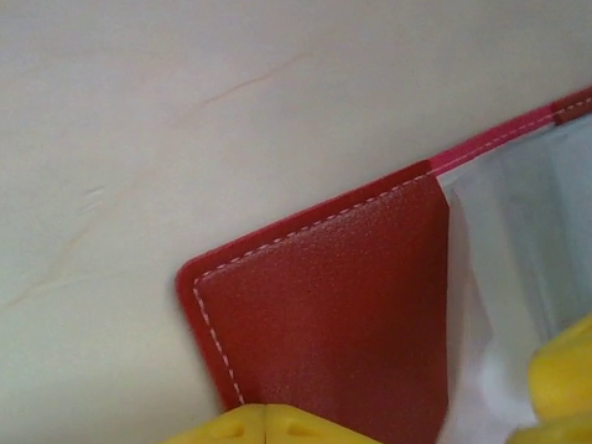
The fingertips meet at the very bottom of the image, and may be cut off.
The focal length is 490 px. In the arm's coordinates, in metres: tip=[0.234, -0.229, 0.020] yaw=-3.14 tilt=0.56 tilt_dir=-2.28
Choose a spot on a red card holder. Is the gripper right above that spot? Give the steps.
Red card holder: pixel (316, 311)
Spot straight below the gripper: (258, 422)
Error right in the picture ≈ 0.013 m
Error up in the picture ≈ 0.022 m
Picture right, in the arm's axes = (cos(yaw), sin(yaw)) = (cos(-3.14), sin(-3.14)) = (-1.000, -0.002)
Picture up, in the arm's axes = (-sin(yaw), cos(yaw)) = (0.002, -1.000)
Move = error right × picture right + error up × picture up = 0.013 × (-1.000, -0.002) + 0.022 × (0.002, -1.000) = (-0.013, -0.022) m
Target = tip + move = (0.234, -0.229) + (-0.013, -0.022) = (0.221, -0.251) m
Distance to move = √((-0.013)² + (-0.022)²) = 0.026 m
Lined up (within 0.02 m)? 0.026 ≥ 0.02, so no
